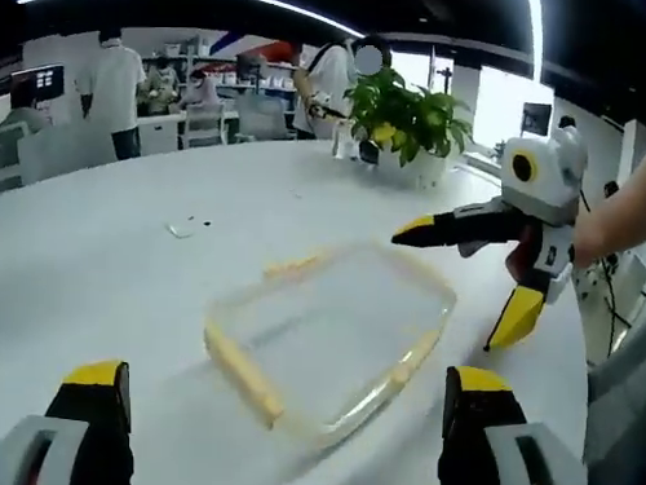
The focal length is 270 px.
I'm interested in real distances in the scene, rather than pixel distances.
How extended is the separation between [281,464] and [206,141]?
339.7cm

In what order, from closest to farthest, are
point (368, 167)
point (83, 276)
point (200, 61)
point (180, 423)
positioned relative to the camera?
point (180, 423) < point (83, 276) < point (368, 167) < point (200, 61)

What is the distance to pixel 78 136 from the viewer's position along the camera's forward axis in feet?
6.14

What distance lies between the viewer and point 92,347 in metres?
0.16

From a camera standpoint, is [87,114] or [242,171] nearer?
[242,171]

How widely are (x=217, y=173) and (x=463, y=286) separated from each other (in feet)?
1.91

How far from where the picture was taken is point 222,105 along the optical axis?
2.87m

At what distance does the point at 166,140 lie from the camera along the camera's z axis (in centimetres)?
258.8

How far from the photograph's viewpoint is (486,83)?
12.555ft

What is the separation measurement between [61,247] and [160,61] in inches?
199.76

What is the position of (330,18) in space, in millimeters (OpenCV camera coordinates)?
(281, -4134, 3839)

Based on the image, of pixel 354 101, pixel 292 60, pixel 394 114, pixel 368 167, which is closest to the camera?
pixel 394 114

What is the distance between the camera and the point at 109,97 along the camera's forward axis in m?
1.54

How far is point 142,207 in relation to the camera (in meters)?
0.41

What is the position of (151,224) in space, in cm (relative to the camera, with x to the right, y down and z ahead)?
(-26.6, -2.8, 36.7)

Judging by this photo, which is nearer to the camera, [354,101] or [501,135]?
[354,101]

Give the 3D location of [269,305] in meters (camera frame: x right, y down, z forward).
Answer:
(-0.053, 0.064, 0.266)

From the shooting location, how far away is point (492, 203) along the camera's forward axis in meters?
0.24

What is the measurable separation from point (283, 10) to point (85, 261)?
5.58m

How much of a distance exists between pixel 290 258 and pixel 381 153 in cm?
56.0

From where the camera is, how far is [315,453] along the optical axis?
0.14m

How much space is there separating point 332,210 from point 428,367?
0.35 meters

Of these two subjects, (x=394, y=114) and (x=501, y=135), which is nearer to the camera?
(x=394, y=114)
